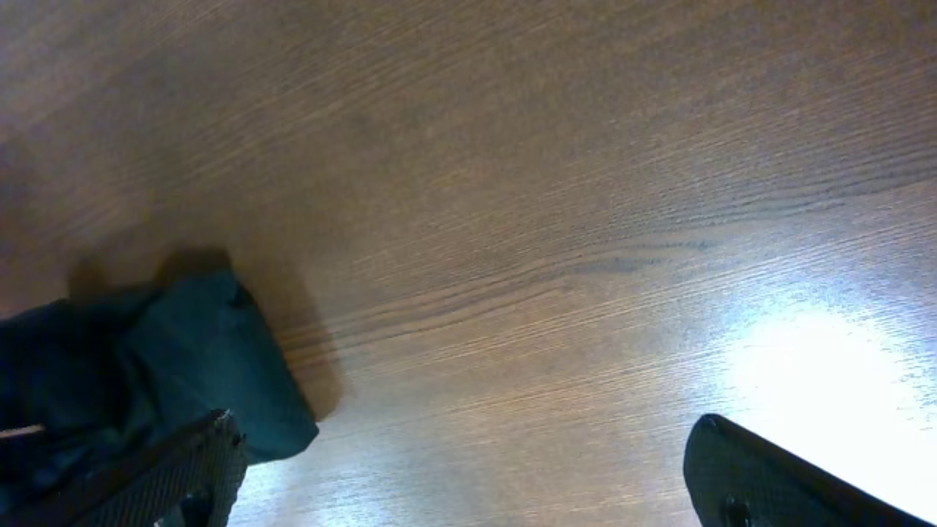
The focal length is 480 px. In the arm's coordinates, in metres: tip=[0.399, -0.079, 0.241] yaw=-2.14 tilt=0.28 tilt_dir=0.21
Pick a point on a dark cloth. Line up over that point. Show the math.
Dark cloth: at (125, 365)
Where the gripper would land: (536, 231)
Error right in the image ≈ -0.320 m
Error up in the image ≈ -0.112 m
Image right, in the arm's axes = (cos(yaw), sin(yaw)) = (cos(-2.14), sin(-2.14)) = (-0.539, -0.842)
Image up, in the arm's axes = (-sin(yaw), cos(yaw)) = (0.842, -0.539)
Move = error right × image right + error up × image up = -0.320 × (-0.539, -0.842) + (-0.112) × (0.842, -0.539) = (0.078, 0.330) m
Target = tip + move = (0.399, -0.079) + (0.078, 0.330) = (0.477, 0.251) m
Length of the move = √(0.078² + 0.330²) = 0.339 m
Lined up already (within 0.02 m)? 0.339 ≥ 0.02, so no
